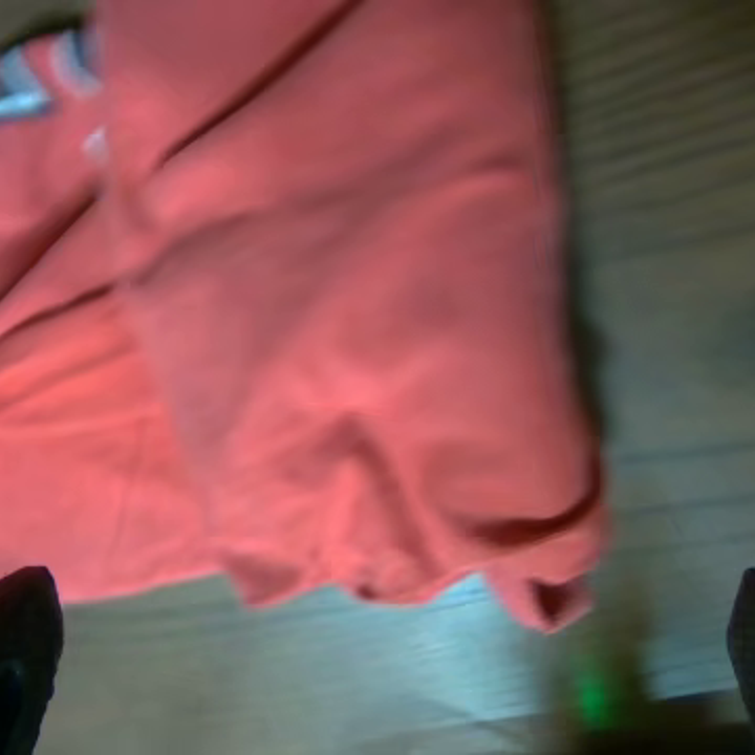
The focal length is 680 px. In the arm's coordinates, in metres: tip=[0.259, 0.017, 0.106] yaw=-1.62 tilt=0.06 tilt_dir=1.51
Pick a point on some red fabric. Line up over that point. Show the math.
Red fabric: at (149, 334)
Going straight down, the gripper lands at: (413, 399)
Offset right in the image ≈ -0.067 m
Offset up in the image ≈ 0.009 m
Image right, in the arm's axes = (cos(yaw), sin(yaw)) = (cos(-1.62), sin(-1.62)) = (-0.049, -0.999)
Image up, in the arm's axes = (-sin(yaw), cos(yaw)) = (0.999, -0.049)
Move = offset right × image right + offset up × image up = -0.067 × (-0.049, -0.999) + 0.009 × (0.999, -0.049) = (0.012, 0.066) m
New position = tip + move = (0.259, 0.017) + (0.012, 0.066) = (0.271, 0.083) m
Distance to move = √(0.012² + 0.066²) = 0.067 m
Lined up already (within 0.02 m)? 0.067 ≥ 0.02, so no
